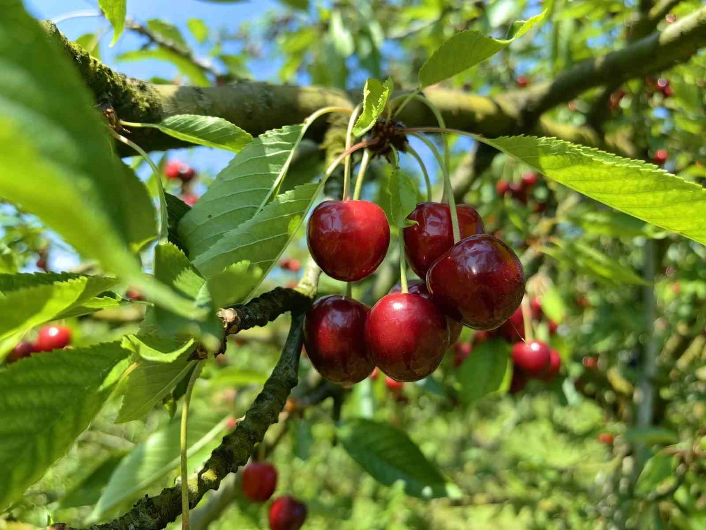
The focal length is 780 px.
Q1. is the camera less than 400 millimeters away from the cluster of cherries at [414, 312]
(yes/no)
A1. Yes.

Q2. between the long green stem at [157, 182] and point [185, 284] which is further from camera
A2. The long green stem at [157, 182].

Q3. How much deeper does the serrated leaf at [157, 460] sit in the image than the cherry at [477, 282]? Give it in millimetres.
A3. 108 millimeters.

Q4. Looking at this photo, what's the depth of point [615, 65]? Give it in millimetres.
A4. 332 millimeters.

Q5. Say the depth of point [311, 391]. Give it in millimetres.
A5. 349 millimeters.

Q6. What's the range from the camera to point [100, 237]? Give it in millimetres.
A6. 98 millimeters.

Q7. Give the 3D distance separating the cluster of cherries at [414, 312] and the serrated leaf at [157, 460]. Give it in millimetres.
A7. 147 millimeters.

Q8. How long would a straight line from the cherry at [477, 282] to the long green stem at [157, 182] be? Give it in millimetres.
A8. 81 millimeters.

